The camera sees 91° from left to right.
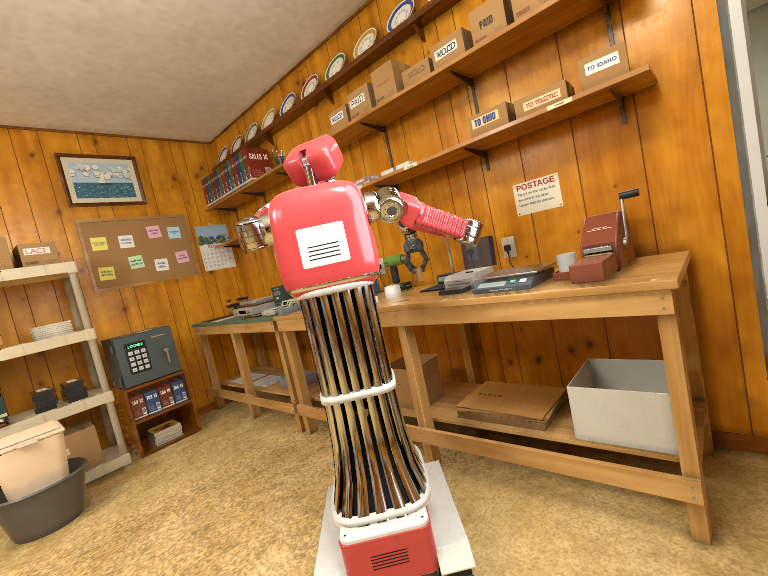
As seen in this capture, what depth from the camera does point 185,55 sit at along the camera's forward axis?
225.7 centimetres

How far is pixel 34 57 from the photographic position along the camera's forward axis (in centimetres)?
200.4

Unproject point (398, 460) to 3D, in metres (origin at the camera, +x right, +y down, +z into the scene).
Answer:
(0.047, 0.558, 1.210)

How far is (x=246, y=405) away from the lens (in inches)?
130.26

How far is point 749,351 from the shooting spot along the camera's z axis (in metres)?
1.37

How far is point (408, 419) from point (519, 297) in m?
1.35

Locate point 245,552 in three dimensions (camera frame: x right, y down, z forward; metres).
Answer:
(-0.547, 1.045, 1.478)

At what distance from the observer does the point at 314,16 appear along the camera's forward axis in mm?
2161

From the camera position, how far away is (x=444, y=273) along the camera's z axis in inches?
82.05

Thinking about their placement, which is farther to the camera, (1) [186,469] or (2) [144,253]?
(2) [144,253]

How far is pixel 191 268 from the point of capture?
11.064ft

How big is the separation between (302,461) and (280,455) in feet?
0.68

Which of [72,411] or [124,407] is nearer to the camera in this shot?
[72,411]

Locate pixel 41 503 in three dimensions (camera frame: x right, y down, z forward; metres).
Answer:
(-1.719, 1.082, 1.877)

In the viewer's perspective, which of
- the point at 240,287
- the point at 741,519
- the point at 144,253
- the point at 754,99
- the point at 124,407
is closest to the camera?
the point at 741,519

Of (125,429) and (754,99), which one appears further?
(125,429)

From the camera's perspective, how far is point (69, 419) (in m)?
2.67

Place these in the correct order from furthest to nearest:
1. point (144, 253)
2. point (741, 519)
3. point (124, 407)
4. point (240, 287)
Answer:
point (240, 287) > point (144, 253) > point (124, 407) > point (741, 519)

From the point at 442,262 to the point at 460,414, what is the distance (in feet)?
2.81

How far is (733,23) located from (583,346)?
4.191 feet

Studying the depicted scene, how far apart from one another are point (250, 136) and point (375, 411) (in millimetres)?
2724

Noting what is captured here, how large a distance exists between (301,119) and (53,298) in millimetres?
2191

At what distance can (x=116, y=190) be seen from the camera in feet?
9.88
